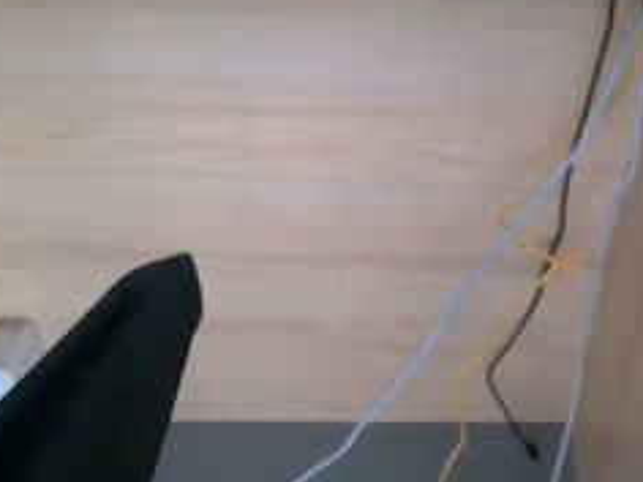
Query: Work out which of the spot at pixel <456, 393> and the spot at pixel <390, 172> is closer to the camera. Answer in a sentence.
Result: The spot at pixel <390, 172> is closer.
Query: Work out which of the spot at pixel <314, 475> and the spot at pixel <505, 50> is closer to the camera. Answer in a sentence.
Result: The spot at pixel <505, 50> is closer.
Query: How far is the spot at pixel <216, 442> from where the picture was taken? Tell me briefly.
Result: Approximately 124.3 cm.
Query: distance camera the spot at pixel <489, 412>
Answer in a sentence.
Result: The spot at pixel <489, 412> sits about 120.5 cm away.
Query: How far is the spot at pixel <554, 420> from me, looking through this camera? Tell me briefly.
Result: About 119.3 cm.
